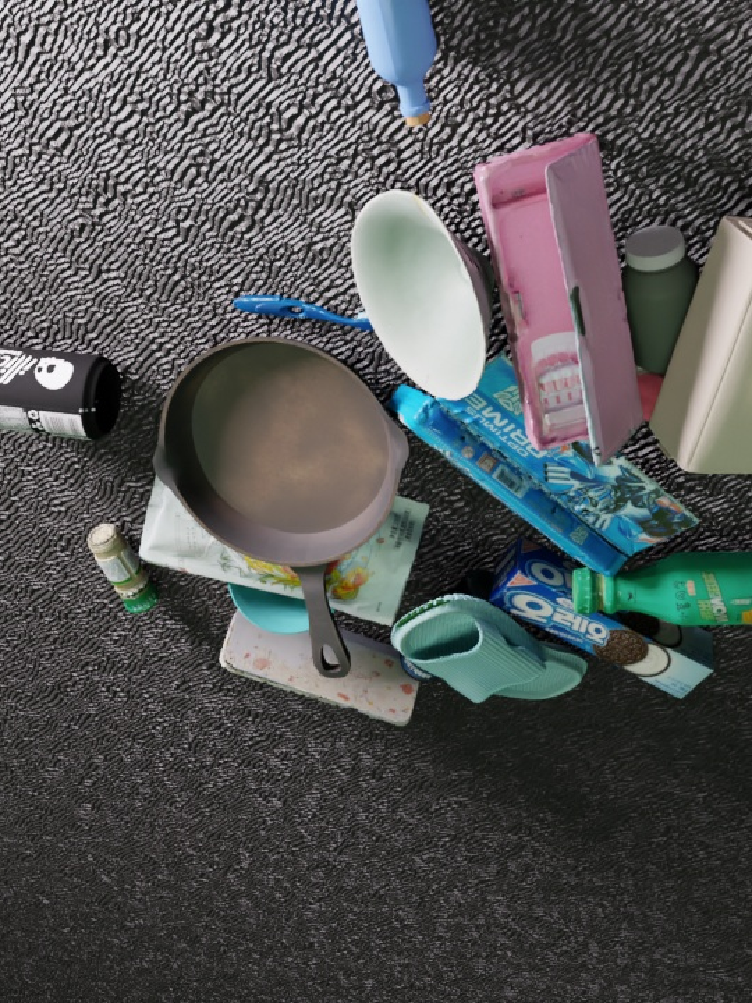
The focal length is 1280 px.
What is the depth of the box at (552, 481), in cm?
110.9
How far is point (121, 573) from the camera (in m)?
1.384
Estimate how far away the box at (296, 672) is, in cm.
141.6
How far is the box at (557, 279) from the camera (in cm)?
94.4
